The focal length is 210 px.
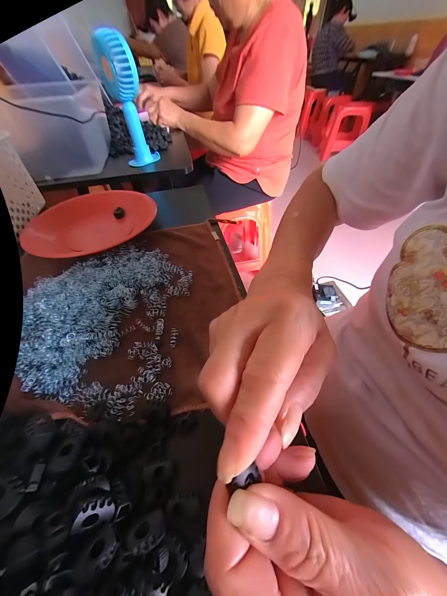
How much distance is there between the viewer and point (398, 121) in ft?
0.649

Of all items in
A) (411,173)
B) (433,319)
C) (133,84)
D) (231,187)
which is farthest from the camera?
(231,187)

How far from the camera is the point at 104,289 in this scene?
0.819ft

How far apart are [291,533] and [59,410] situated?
0.177 meters

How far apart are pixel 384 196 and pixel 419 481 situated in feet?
0.925

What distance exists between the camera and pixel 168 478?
0.150 meters

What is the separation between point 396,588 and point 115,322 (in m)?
0.250

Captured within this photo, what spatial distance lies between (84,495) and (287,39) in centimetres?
102.0

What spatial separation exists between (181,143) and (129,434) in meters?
0.852

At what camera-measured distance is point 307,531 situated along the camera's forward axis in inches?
3.22

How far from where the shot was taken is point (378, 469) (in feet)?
0.732

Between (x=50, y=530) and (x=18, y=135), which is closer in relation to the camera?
(x=50, y=530)

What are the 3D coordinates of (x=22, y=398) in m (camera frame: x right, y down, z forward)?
(-0.174, 0.088, 0.183)

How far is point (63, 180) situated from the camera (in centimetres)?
51.3

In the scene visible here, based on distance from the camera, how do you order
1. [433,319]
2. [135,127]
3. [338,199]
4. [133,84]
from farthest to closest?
[135,127] → [133,84] → [338,199] → [433,319]

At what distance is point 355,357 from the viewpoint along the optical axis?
0.254 meters

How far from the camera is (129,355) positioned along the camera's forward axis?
0.208m

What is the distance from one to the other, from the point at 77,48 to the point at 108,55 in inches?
24.76

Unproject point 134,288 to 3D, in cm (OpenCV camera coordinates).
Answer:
(-10.9, -1.2, 25.8)

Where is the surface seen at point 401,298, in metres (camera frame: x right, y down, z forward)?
(0.157, 0.000, 0.186)

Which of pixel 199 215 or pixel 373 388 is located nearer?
pixel 373 388

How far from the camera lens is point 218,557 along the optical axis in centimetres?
8.3

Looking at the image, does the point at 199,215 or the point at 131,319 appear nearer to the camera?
the point at 131,319
